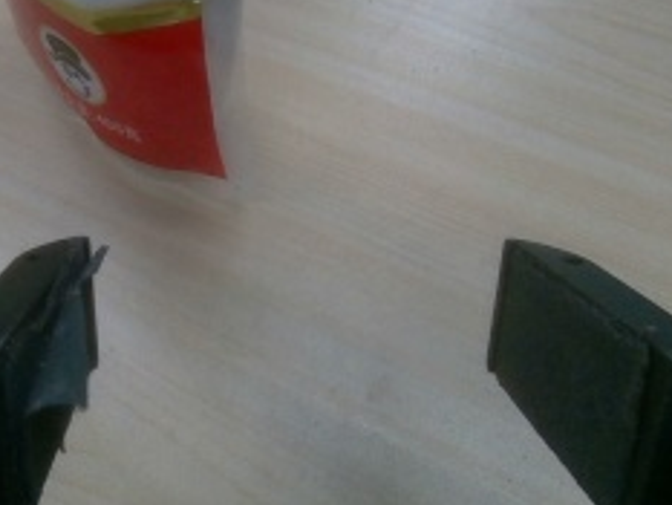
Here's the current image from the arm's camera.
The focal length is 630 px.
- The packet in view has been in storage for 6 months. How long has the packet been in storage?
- The packet has been in storage for 6 months.
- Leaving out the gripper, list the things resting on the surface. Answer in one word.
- Packet
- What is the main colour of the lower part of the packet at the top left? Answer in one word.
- Red
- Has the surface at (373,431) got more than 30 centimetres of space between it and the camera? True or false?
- false
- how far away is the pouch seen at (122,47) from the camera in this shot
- about 12 centimetres
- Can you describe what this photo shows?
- A red packet with a gold band and a round emblem stands at the top left of a pale wood-grain surface. Two dark gripper fingers reach in from the lower left and lower right, with nothing between them. The left finger has a torn, peeling covering.
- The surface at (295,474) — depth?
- about 14 centimetres
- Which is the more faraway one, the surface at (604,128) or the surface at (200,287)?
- the surface at (604,128)
